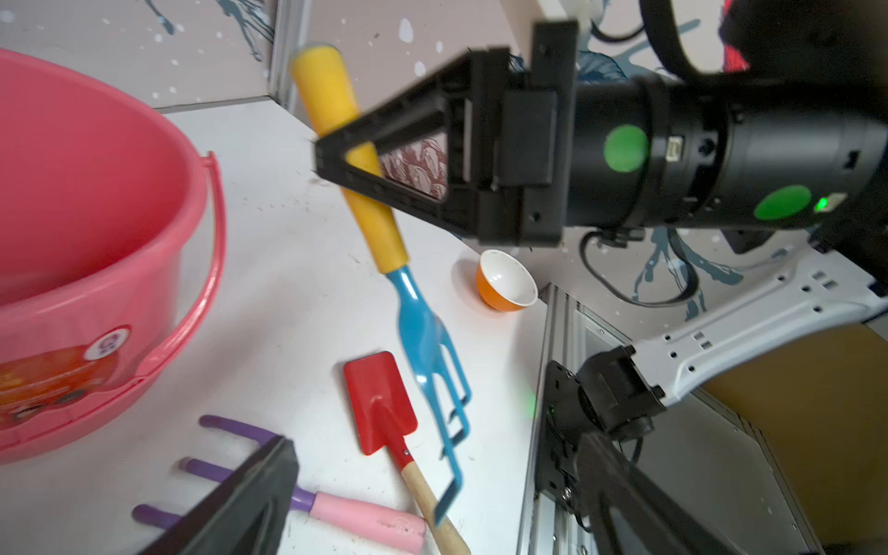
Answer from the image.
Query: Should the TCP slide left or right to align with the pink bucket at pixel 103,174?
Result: left
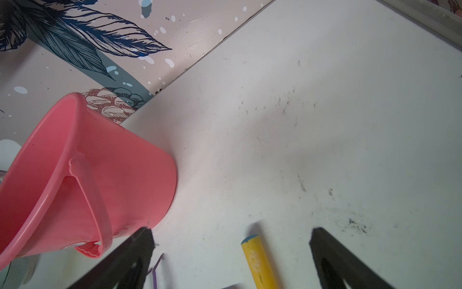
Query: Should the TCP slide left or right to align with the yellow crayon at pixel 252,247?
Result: right
